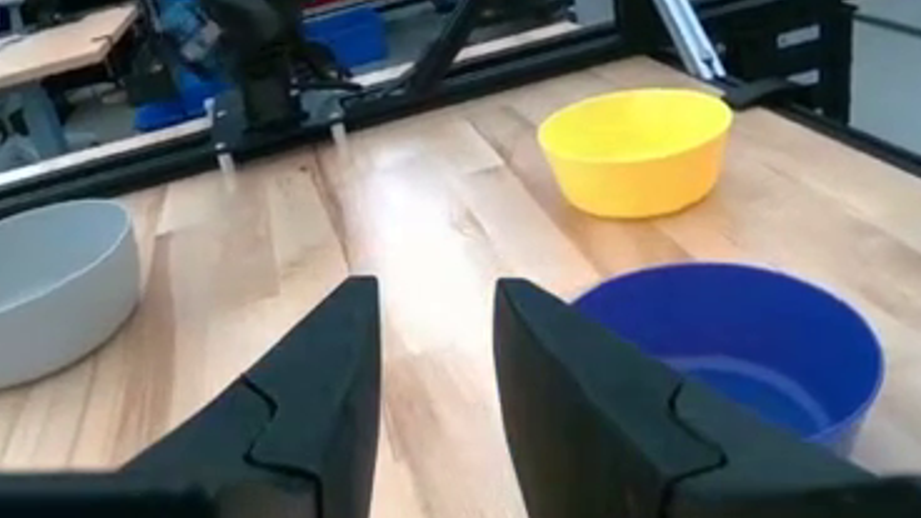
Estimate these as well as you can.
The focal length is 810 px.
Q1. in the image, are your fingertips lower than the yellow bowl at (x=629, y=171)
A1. yes

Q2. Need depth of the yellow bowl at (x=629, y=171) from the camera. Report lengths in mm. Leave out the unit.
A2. 483

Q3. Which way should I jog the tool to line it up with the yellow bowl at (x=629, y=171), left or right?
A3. right

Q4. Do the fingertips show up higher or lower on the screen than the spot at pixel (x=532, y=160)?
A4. lower

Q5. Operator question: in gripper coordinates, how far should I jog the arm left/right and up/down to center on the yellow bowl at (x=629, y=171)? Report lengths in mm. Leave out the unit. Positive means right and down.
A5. 145, 104

